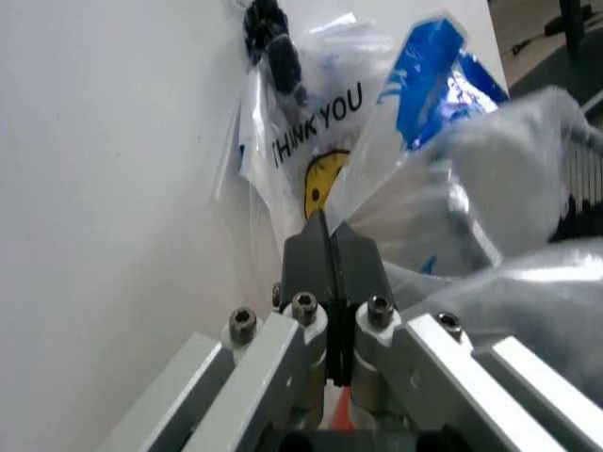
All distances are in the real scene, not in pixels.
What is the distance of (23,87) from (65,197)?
0.087 m

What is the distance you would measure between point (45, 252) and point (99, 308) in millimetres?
66

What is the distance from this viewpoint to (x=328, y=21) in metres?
0.452

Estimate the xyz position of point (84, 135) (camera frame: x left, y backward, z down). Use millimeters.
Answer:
(230, -320, -75)

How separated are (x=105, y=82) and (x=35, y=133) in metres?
0.076

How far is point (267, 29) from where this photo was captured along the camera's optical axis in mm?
374

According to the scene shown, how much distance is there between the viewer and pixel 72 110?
0.315 m

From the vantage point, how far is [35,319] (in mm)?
305

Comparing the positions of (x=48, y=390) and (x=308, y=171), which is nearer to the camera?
(x=48, y=390)

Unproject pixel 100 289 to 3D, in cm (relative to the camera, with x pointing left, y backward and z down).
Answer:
(21.9, -33.0, 4.9)

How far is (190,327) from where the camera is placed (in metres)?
0.375

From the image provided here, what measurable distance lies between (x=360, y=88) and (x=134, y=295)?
33.7 cm

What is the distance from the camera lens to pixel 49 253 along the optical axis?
309 millimetres

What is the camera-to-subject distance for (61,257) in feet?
1.030

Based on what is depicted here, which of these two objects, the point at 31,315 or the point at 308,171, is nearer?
the point at 31,315

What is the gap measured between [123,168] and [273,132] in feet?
0.570

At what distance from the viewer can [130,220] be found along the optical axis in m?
0.343

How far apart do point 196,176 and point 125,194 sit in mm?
79

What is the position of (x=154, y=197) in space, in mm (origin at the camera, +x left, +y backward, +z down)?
(170, -353, -28)

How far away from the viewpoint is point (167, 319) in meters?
0.362

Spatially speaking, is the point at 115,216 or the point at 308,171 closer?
the point at 115,216
